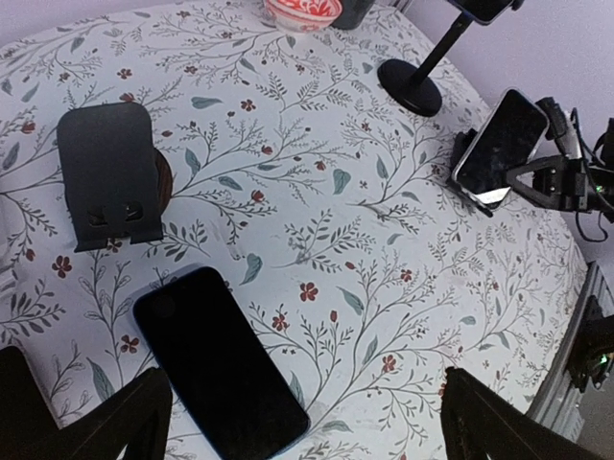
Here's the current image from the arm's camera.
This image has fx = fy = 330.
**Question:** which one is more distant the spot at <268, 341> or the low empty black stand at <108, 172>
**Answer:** The spot at <268, 341>.

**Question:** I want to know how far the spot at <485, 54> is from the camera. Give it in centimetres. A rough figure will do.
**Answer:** Around 54cm.

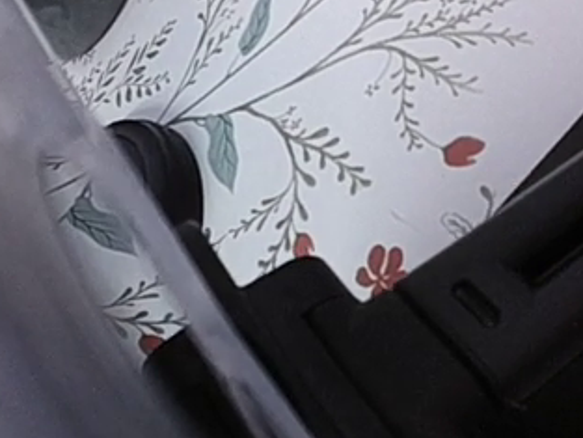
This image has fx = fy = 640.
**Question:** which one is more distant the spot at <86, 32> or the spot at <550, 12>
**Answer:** The spot at <86, 32>.

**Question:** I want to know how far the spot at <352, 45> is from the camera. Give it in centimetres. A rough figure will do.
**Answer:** Around 20cm.

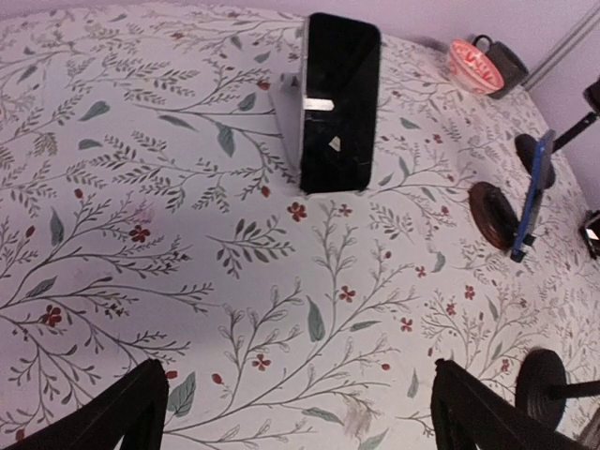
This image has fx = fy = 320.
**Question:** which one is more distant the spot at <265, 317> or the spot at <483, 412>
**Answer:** The spot at <265, 317>.

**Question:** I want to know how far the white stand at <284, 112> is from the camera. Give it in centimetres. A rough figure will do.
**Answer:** Around 31cm.

